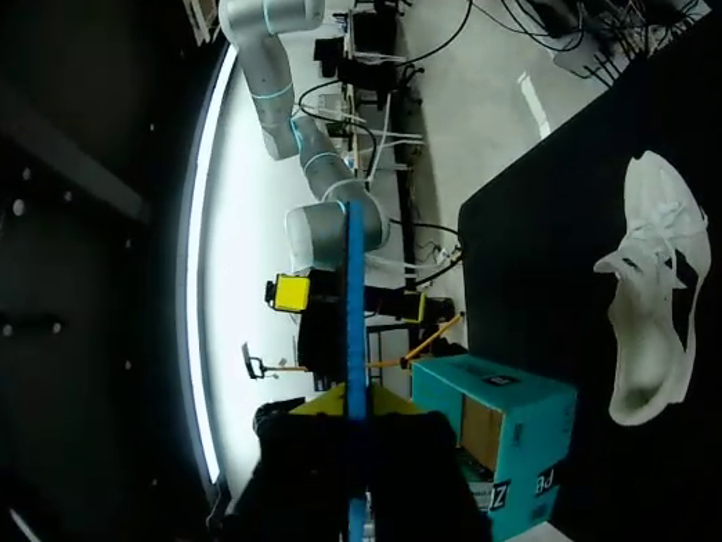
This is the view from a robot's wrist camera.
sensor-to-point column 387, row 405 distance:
0.3 feet.
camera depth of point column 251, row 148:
10.8 feet.
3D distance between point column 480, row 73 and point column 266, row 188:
8.6 feet.
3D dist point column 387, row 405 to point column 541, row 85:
5.8 feet.
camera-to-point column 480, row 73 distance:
5.4 feet.
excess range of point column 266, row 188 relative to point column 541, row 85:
7.1 feet.
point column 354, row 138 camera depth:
9.4 feet.
